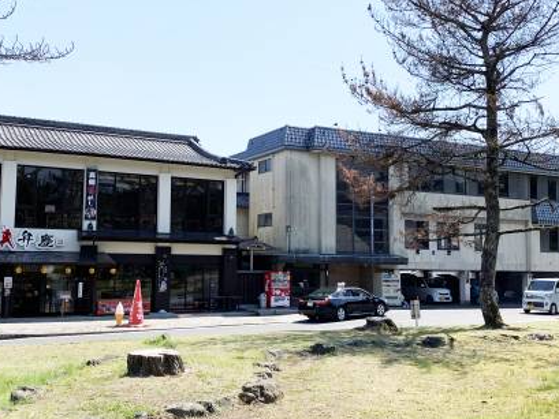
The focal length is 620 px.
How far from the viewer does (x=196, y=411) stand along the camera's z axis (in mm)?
7698

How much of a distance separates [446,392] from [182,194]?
23114 millimetres

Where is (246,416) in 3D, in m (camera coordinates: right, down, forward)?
(-0.42, 2.63, 7.81)

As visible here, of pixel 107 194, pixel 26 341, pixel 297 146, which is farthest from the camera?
pixel 297 146

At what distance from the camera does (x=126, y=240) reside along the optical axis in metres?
28.7

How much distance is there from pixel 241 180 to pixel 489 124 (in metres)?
22.9

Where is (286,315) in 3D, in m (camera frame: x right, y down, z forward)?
(0.31, 5.05, 29.42)

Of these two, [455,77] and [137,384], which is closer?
[137,384]

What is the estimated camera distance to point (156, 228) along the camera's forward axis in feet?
99.4

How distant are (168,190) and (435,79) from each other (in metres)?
15.2

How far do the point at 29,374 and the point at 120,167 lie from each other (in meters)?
20.0

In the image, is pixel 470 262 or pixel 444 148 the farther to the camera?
pixel 470 262

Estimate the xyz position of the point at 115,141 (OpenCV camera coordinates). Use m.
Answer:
(-8.36, -3.48, 31.20)

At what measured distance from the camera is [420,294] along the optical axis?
40.8 meters

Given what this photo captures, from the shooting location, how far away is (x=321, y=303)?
26.4 meters

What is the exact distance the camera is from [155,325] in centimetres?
2394

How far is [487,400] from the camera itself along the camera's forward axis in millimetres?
9195

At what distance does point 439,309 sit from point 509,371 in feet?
81.9

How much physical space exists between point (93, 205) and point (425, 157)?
15.7m

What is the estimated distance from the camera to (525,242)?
1778 inches

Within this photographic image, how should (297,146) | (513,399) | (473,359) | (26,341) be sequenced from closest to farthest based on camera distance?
(513,399) → (473,359) → (26,341) → (297,146)

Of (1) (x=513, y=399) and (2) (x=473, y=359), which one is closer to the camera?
(1) (x=513, y=399)

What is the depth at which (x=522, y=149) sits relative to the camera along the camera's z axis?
2056cm
